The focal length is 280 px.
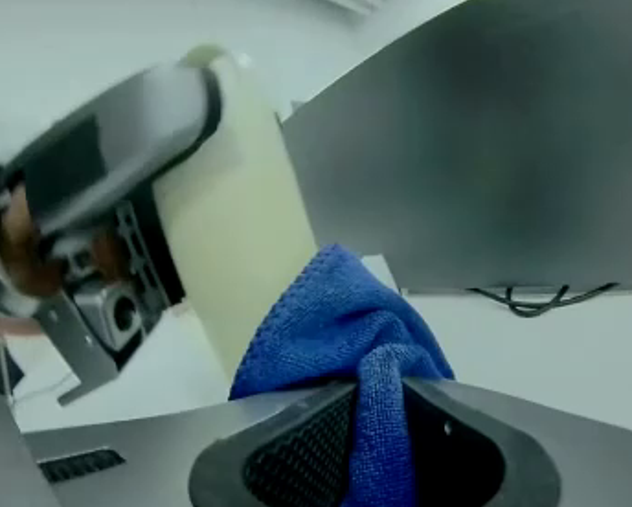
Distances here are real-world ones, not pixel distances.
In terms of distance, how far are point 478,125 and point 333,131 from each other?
16.4 centimetres

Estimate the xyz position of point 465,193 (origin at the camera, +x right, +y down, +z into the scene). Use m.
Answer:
(0.133, -0.054, 0.221)

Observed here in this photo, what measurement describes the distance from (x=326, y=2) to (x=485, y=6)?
130.25 inches

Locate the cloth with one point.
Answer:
(346, 364)

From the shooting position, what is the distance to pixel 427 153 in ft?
0.764

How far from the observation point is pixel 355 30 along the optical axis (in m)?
2.432

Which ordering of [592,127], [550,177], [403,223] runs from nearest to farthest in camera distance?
[592,127]
[550,177]
[403,223]

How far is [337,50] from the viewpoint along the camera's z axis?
2405 millimetres

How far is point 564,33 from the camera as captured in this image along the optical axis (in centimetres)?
11.1

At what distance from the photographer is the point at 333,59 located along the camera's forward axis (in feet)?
7.766

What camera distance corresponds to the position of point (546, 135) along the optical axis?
15.2cm

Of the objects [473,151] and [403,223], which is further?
[403,223]

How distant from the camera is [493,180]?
0.198m

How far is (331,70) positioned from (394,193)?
8.670 ft

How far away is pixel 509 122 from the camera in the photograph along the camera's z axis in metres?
0.169

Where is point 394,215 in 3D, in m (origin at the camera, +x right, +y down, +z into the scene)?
(0.084, -0.041, 0.290)

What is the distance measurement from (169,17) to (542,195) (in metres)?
2.321

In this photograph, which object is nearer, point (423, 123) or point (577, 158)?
point (577, 158)
